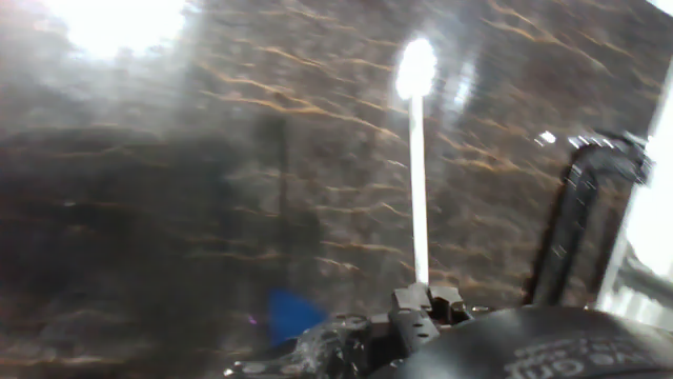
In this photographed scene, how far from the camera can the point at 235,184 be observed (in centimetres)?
43.6

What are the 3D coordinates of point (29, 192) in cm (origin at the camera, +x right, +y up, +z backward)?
(-24.5, 0.0, -37.3)

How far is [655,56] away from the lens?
615 mm

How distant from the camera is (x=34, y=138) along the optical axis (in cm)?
36.4

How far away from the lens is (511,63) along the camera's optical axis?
1.730 ft

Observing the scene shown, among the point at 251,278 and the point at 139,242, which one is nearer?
the point at 139,242

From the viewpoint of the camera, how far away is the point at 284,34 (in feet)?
1.38

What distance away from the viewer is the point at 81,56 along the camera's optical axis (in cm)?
36.2

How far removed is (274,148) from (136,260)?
0.16 metres

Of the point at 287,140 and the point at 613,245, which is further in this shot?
the point at 613,245

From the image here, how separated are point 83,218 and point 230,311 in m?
0.16

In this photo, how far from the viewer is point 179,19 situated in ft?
1.26

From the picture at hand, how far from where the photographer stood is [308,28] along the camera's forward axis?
0.43 m

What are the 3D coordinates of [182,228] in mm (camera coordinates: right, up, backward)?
(-144, -32, -428)

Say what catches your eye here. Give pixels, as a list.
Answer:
- thin pale stick (417, 179)

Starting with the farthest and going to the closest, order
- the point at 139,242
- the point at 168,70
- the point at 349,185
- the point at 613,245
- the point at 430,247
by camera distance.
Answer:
the point at 613,245 → the point at 430,247 → the point at 349,185 → the point at 139,242 → the point at 168,70

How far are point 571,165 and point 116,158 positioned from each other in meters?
0.52

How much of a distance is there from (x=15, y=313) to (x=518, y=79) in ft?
1.77
